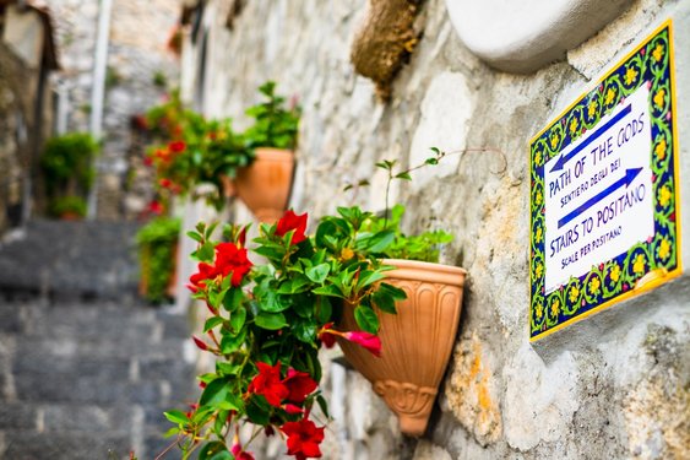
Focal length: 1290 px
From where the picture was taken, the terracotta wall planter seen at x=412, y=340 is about 2.1 m away.
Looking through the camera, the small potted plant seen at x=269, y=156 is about 3.6 m away.
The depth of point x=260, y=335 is 2.2 m.
